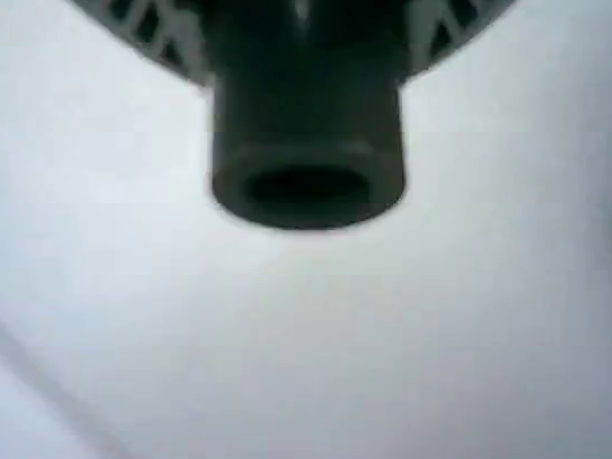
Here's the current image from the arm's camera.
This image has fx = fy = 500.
**Question:** camera to the black sleeve at pixel x=306, y=139 distance pls
**Answer:** About 6.2 cm

**Question:** camera to pixel x=312, y=123 distance pls
**Answer:** About 6.2 cm

**Question:** camera to pixel x=60, y=267 distance pls
**Answer:** About 17.6 cm

**Question:** camera to pixel x=193, y=60 distance pls
**Answer:** About 8.1 cm

**Question:** camera to pixel x=331, y=101 distance pls
**Answer:** About 6.3 cm

**Question:** camera to pixel x=295, y=102 distance pls
**Answer:** About 6.2 cm

